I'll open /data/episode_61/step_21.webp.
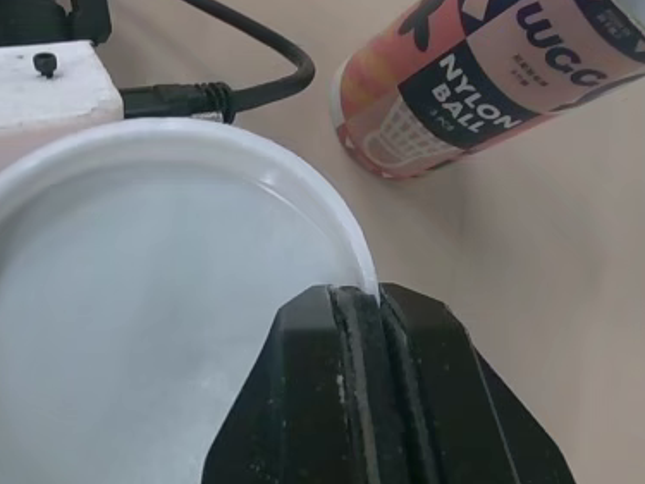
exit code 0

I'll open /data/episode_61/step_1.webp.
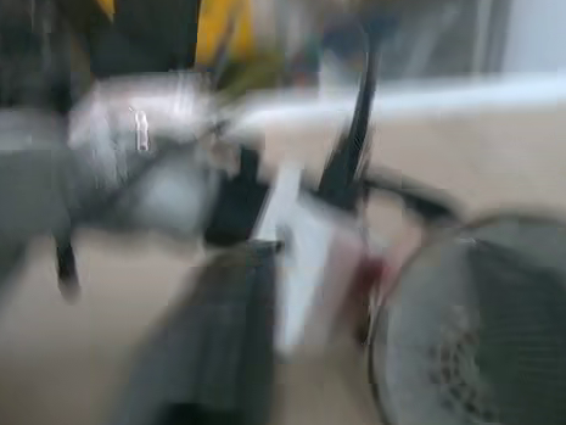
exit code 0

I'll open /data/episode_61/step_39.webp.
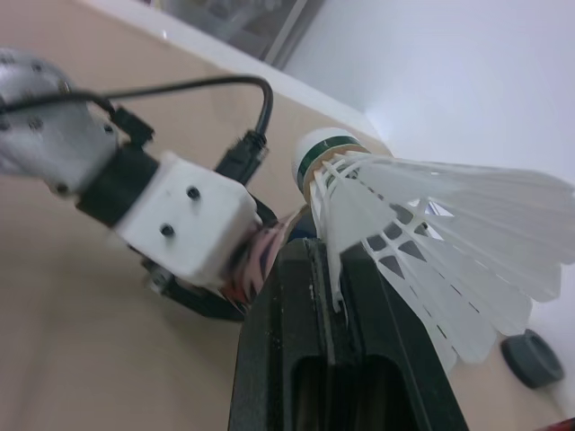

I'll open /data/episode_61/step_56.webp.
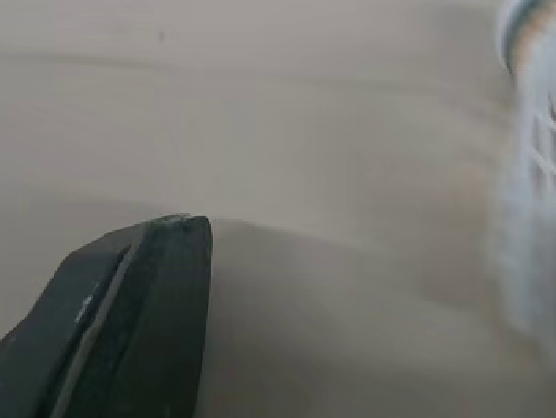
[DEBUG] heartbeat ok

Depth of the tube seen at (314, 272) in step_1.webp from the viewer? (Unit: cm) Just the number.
17.0

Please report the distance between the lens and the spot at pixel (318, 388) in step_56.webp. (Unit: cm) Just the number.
9.5

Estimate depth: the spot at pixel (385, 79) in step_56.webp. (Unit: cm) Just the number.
13.3

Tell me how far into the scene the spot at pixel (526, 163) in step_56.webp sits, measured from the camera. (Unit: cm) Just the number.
10.7

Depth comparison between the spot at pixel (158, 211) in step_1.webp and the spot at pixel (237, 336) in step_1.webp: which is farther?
spot at pixel (158, 211) in step_1.webp

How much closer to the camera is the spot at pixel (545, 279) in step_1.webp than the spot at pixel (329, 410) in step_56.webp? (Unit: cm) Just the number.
2.1

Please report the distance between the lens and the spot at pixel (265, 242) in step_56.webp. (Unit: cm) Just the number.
11.1

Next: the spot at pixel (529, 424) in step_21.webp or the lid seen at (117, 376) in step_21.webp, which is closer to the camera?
spot at pixel (529, 424) in step_21.webp

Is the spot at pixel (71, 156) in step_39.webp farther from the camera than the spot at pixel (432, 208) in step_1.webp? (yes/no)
No

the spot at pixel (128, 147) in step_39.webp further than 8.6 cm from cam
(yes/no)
Yes

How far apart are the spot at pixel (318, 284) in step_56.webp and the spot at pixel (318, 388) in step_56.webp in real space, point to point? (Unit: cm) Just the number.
1.7

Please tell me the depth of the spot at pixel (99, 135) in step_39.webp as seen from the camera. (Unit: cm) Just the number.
18.3

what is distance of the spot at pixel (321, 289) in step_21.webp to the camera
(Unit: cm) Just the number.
9.0

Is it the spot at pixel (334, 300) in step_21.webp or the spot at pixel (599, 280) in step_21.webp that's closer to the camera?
spot at pixel (334, 300) in step_21.webp

